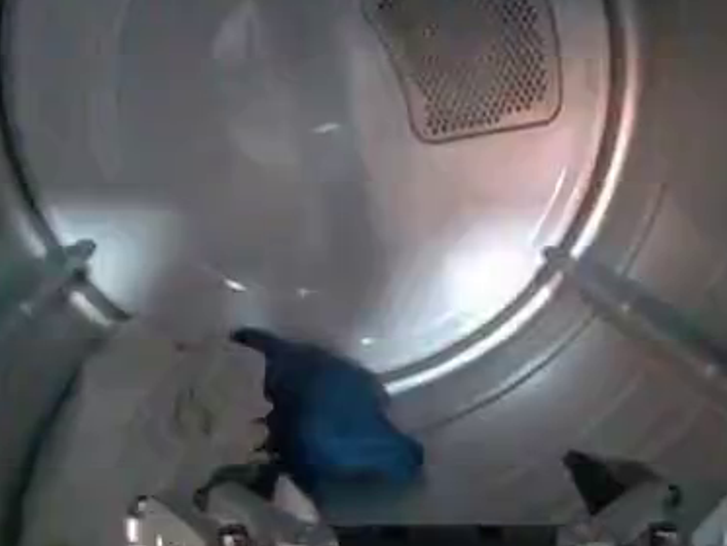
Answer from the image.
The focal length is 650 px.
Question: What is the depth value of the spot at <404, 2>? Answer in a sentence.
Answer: The spot at <404, 2> appears at a camera distance of 5.4 centimeters.

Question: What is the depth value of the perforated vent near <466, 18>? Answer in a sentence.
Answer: The perforated vent near <466, 18> appears at a camera distance of 5.5 centimeters.

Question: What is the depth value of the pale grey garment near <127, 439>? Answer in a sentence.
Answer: The pale grey garment near <127, 439> appears at a camera distance of 4.3 centimeters.

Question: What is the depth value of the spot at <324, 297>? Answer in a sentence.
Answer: The spot at <324, 297> appears at a camera distance of 6.1 centimeters.

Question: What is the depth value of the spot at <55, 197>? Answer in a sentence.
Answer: The spot at <55, 197> appears at a camera distance of 5.5 centimeters.

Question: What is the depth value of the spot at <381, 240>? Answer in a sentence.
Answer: The spot at <381, 240> appears at a camera distance of 6.0 centimeters.

